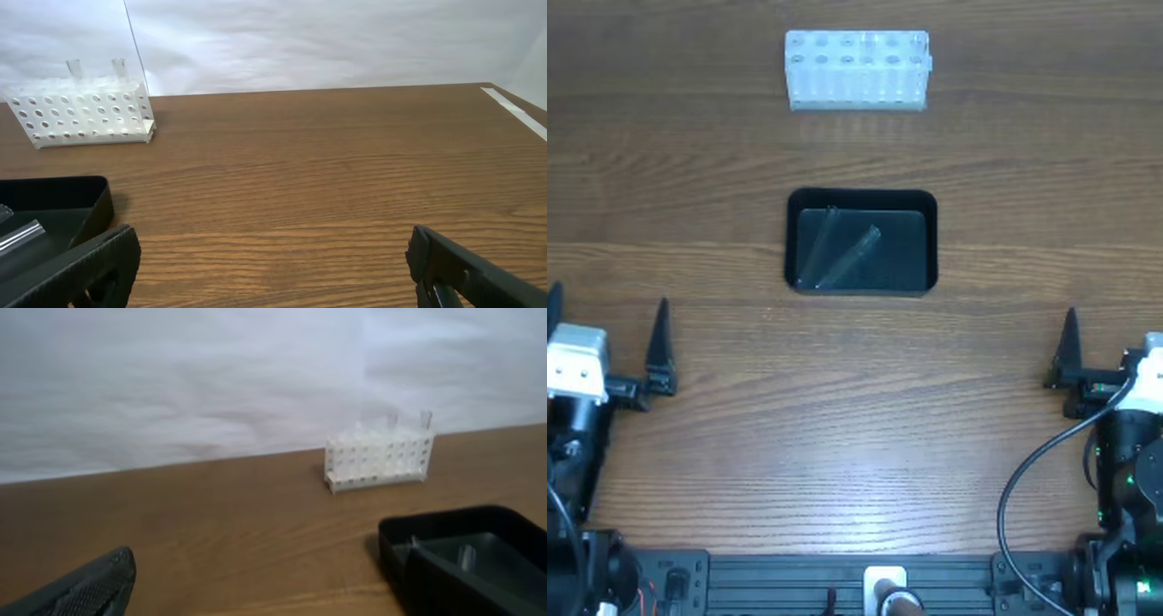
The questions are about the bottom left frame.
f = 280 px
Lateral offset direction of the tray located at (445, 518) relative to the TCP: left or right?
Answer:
I'd say right.
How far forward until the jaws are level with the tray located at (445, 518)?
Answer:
233 mm from the fingertips.
